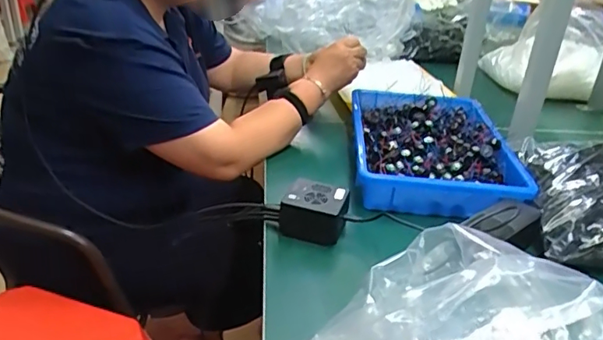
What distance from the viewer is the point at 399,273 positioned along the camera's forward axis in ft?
1.814

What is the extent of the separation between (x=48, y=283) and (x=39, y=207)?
0.567 ft

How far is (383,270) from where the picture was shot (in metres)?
0.551

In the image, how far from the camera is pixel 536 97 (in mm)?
875

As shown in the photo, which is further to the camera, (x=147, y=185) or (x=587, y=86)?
(x=587, y=86)

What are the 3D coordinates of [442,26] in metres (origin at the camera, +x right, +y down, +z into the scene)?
(0.442, -0.447, 1.613)

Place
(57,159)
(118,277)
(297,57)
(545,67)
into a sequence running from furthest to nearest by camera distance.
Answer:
(297,57), (118,277), (57,159), (545,67)

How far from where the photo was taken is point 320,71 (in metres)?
0.972

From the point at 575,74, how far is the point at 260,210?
0.914 m

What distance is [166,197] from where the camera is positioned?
992 mm

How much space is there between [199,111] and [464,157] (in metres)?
0.446

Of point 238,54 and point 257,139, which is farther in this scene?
point 238,54

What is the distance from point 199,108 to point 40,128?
264mm

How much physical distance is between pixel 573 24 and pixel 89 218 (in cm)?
113.8

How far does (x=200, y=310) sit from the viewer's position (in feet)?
3.793

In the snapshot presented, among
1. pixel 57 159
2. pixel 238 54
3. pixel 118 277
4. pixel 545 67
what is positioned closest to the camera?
pixel 545 67

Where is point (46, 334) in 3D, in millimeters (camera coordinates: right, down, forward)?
(-434, 279, 877)

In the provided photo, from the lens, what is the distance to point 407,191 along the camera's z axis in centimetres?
73.2

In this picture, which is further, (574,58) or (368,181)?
(574,58)

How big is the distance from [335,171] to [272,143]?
160 millimetres

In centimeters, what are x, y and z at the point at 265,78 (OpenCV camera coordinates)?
(-8.7, -21.9, 123.4)

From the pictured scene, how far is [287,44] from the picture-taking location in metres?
1.604

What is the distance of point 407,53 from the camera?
61.85 inches
